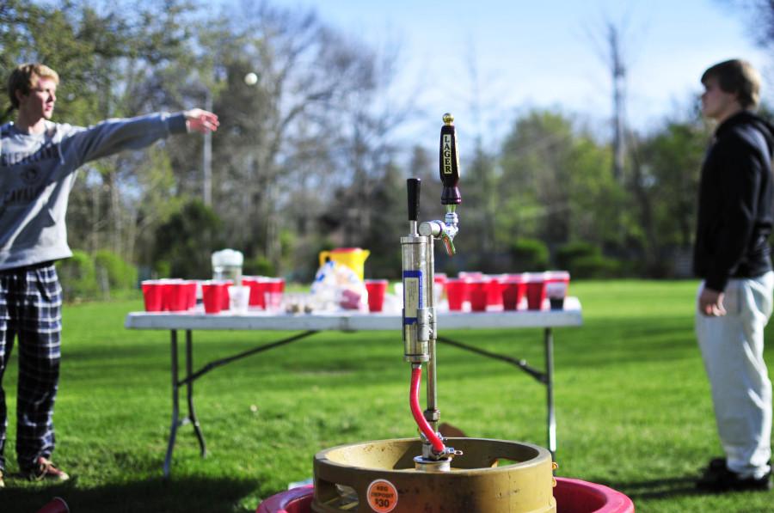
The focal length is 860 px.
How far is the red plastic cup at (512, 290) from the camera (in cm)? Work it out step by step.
Endpoints: (513, 274), (513, 310)
Physical size: about 16.3 cm
Size in the image = 310 - 274 = 36 px
Distance from the camera = focal length * physical size / size in the image = 860 * 16.3 / 36 = 389.4 cm
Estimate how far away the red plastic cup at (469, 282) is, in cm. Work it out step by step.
Endpoints: (470, 271), (470, 302)
Physical size: about 14.4 cm
Size in the image = 302 - 271 = 31 px
Distance from the camera = focal length * physical size / size in the image = 860 * 14.4 / 31 = 399.5 cm
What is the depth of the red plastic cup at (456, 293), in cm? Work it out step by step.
Endpoints: (456, 279), (456, 311)
Physical size: about 14.7 cm
Size in the image = 311 - 279 = 32 px
Distance from the camera = focal length * physical size / size in the image = 860 * 14.7 / 32 = 395.1 cm
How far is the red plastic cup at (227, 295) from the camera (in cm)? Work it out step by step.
Endpoints: (227, 280), (225, 310)
Physical size: about 14.4 cm
Size in the image = sqrt((227 - 225)^2 + (310 - 280)^2) = 30 px
Distance from the camera = focal length * physical size / size in the image = 860 * 14.4 / 30 = 412.8 cm
